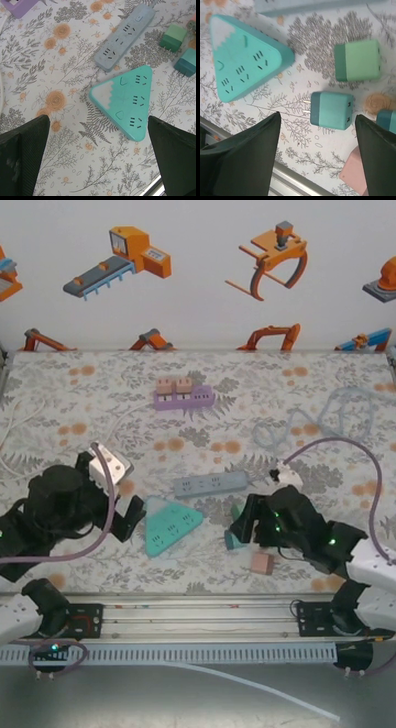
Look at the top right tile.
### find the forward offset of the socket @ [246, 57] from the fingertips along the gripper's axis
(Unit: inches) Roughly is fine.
4in

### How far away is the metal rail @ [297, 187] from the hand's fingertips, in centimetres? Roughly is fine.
17cm

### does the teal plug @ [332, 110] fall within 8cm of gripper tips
Yes

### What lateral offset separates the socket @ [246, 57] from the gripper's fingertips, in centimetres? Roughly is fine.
10cm left

